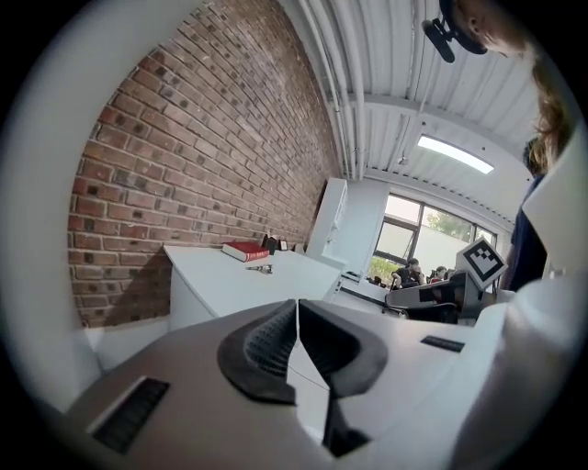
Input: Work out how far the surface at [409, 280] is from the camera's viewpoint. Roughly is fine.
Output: 222 centimetres
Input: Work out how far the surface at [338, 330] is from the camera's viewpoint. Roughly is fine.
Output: 7 centimetres
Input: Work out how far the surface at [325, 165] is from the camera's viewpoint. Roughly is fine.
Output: 185 centimetres
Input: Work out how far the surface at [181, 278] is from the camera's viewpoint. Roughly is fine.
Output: 39 centimetres
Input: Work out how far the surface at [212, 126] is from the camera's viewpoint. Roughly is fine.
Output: 48 centimetres
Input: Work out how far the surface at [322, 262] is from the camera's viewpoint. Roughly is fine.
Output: 189 centimetres
